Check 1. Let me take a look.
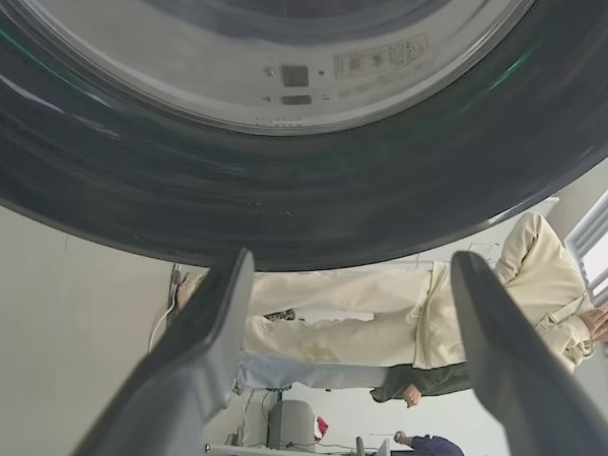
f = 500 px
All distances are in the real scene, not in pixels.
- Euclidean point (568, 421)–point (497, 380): 15 millimeters
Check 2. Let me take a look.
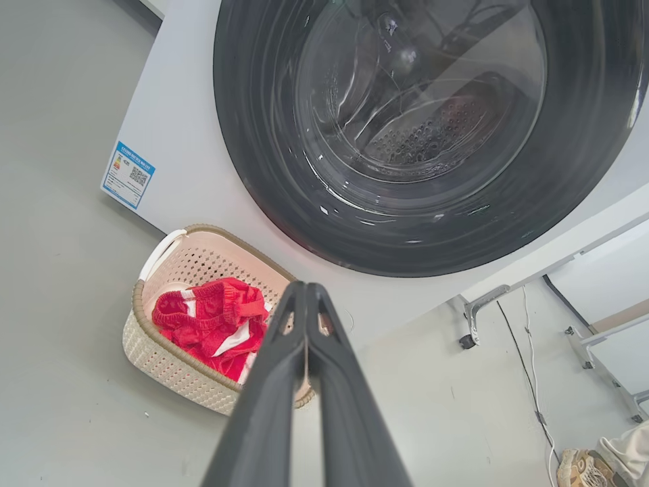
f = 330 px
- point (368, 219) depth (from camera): 469 millimeters
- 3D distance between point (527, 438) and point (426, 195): 1133 millimeters
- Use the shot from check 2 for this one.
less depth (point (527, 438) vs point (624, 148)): Point (624, 148)
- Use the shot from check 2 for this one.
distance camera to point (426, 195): 488 millimeters
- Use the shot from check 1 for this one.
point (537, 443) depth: 61 millimeters
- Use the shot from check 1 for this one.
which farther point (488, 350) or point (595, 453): Point (488, 350)
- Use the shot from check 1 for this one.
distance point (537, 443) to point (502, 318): 22 millimeters
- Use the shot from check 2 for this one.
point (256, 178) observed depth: 449 millimeters
